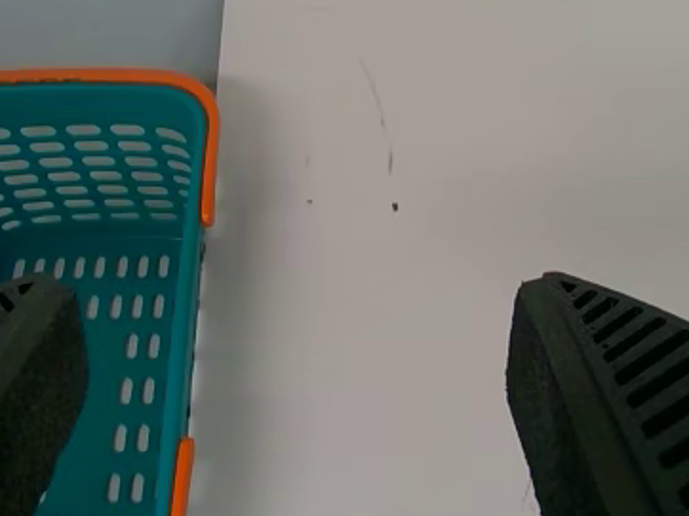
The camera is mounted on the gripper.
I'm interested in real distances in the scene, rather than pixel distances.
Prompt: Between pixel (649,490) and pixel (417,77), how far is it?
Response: 49.6 cm

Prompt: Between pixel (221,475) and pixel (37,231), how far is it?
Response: 32.8 cm

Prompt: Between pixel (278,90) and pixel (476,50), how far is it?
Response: 15.3 cm

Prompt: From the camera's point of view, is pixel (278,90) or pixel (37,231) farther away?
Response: pixel (37,231)

